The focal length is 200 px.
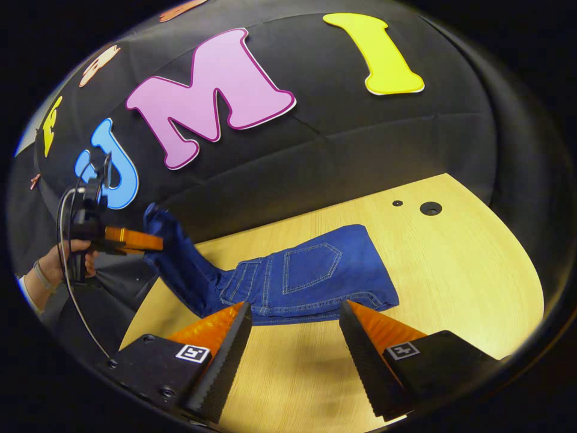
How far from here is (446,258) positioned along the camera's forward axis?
246 mm

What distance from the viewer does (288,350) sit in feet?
0.776

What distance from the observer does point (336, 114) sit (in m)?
0.334

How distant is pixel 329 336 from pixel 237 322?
20.6 centimetres

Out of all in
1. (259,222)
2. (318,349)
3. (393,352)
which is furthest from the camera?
(259,222)

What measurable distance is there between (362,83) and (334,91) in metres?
0.065

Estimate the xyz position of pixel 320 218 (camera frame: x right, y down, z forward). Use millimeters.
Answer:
(81, 6, 491)

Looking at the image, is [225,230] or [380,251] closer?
[380,251]

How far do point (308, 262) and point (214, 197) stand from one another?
31.2cm

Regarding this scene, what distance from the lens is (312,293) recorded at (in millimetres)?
302

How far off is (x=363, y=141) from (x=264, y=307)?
0.438 meters

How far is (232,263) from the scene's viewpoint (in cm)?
49.4

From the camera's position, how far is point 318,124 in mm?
352

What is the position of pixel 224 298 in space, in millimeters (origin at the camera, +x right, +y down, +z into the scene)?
(-138, 199, 364)

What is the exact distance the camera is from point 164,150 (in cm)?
37.9

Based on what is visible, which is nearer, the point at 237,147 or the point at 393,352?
the point at 393,352

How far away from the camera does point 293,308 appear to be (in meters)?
0.296

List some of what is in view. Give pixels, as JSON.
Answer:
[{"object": "table", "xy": [473, 283]}]
